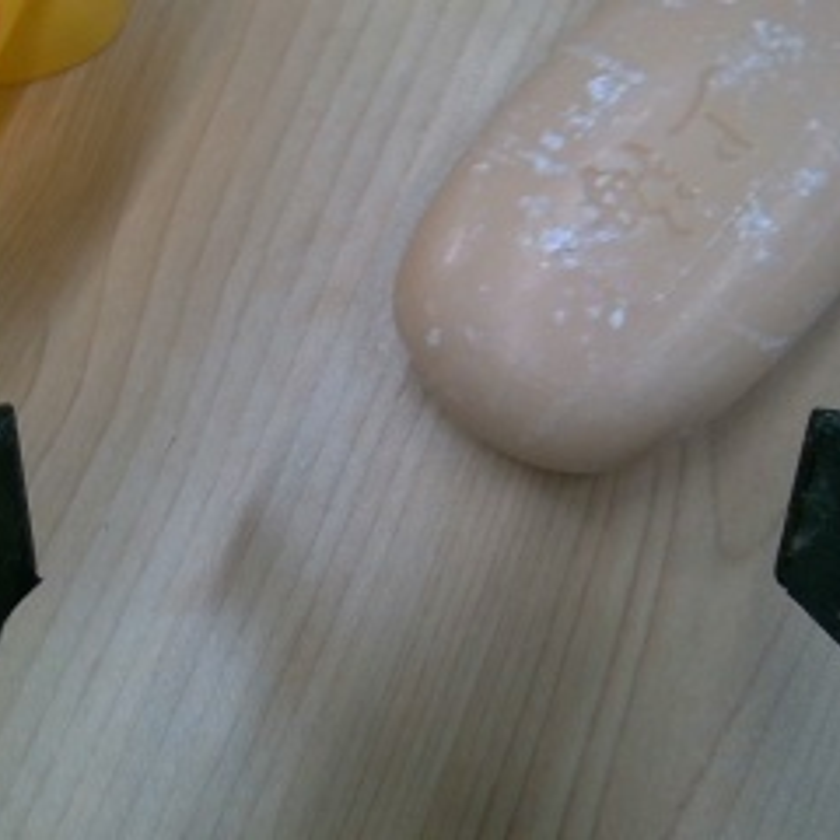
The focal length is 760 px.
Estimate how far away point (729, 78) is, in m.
0.109
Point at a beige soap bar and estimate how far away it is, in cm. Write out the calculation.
Pixel: (666, 204)
Edges: (534, 74), (796, 336)
Size in the image = sqrt((796 - 534)^2 + (336 - 74)^2) = 371 px
Physical size: about 5.6 cm
Depth = focal length * physical size / size in the image = 760 * 5.6 / 371 = 11.5 cm
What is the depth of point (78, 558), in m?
0.142
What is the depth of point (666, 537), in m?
0.124
